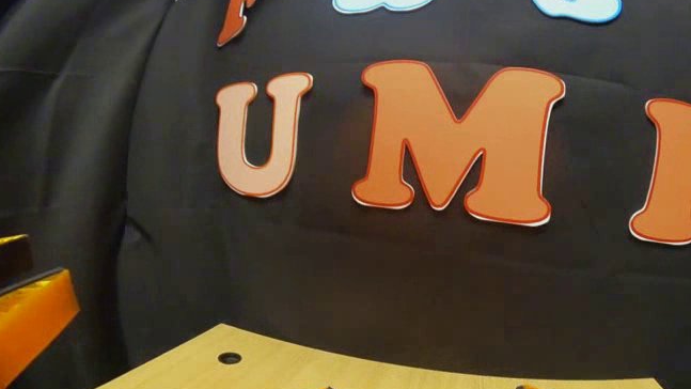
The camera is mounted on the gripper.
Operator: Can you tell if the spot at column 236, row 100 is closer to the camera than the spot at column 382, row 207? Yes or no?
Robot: No
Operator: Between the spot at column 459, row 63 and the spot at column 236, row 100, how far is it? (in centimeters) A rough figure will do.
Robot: 50
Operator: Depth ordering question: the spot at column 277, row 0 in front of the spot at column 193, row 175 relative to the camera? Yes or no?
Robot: Yes
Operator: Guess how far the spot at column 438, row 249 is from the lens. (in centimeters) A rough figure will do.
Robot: 58
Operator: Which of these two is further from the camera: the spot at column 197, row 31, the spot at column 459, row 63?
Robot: spot at column 197, row 31
